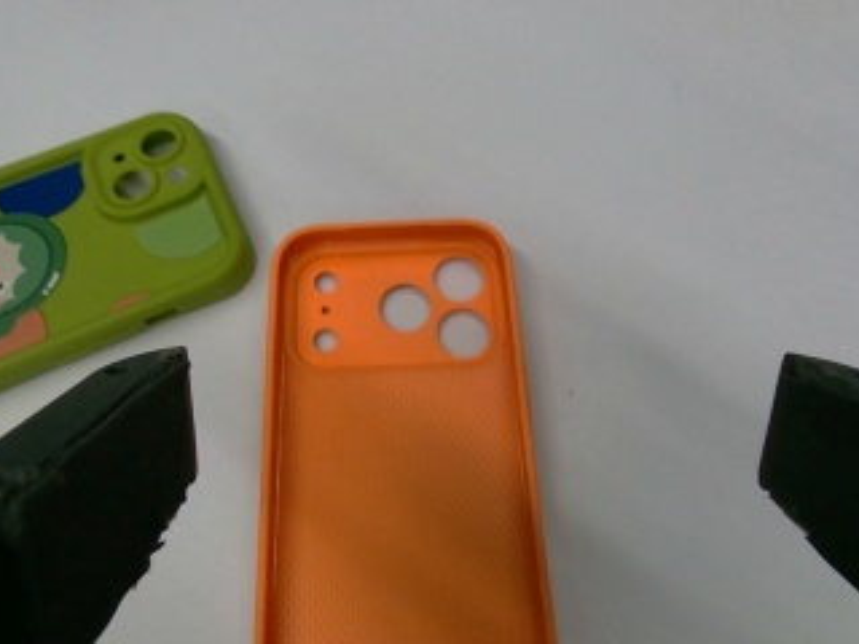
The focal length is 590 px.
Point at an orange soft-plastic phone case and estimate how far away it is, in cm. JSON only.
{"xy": [403, 454], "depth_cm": 16.8}
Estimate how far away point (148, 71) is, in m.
0.23
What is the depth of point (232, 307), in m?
0.19
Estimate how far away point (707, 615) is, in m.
0.15
